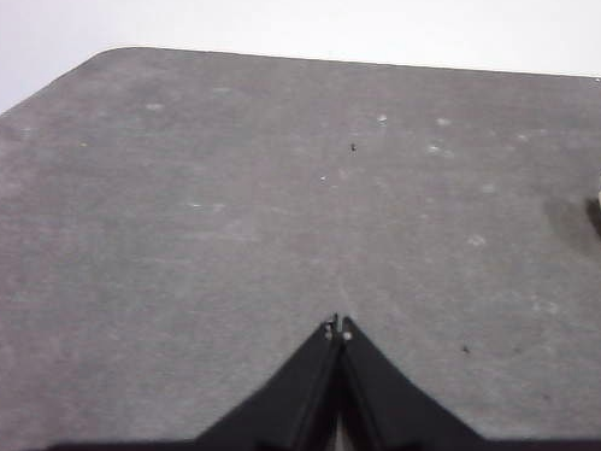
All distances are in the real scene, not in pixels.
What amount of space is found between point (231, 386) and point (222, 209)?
0.558ft

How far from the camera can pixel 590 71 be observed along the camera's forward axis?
0.71 m

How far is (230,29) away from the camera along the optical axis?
73.0 centimetres

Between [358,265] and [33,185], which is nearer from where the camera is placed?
[358,265]

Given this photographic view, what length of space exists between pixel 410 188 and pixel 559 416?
0.23 metres

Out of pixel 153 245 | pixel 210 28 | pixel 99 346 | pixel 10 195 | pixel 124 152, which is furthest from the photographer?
pixel 210 28

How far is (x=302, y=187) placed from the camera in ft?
1.47

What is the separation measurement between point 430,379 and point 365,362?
7.41 inches

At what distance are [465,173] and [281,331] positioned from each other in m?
0.25

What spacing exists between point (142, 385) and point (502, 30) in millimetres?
630

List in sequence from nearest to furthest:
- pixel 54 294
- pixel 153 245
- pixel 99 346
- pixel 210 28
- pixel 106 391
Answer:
pixel 106 391 → pixel 99 346 → pixel 54 294 → pixel 153 245 → pixel 210 28

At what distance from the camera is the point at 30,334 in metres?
0.30

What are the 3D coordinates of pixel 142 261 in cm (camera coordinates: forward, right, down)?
(35.9, -10.1, 2.3)

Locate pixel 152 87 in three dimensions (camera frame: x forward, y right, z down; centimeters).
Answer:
(63.6, -16.7, -15.7)

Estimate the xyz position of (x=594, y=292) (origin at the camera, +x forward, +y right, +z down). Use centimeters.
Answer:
(33.7, 18.7, 4.3)

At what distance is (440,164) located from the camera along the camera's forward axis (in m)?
0.49

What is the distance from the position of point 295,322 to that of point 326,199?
143 mm

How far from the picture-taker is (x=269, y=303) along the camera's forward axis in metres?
0.33

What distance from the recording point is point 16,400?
0.27 m

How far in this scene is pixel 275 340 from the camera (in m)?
0.30

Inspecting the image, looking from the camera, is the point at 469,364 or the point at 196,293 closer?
the point at 469,364

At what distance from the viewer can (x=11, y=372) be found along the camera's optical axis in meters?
0.28

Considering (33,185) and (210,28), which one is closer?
(33,185)
